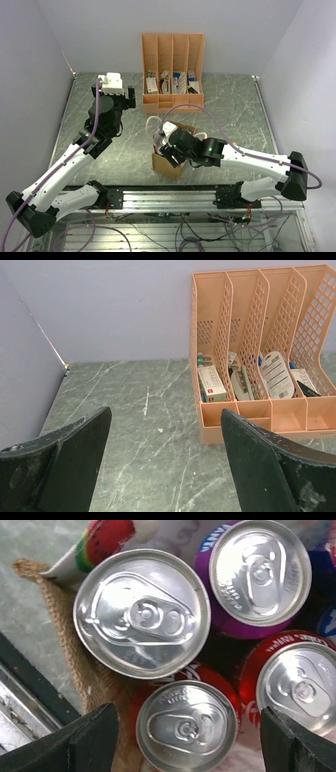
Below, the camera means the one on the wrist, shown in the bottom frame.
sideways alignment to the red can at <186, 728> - Left by 0.005 m.
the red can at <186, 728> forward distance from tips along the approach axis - 0.007 m.
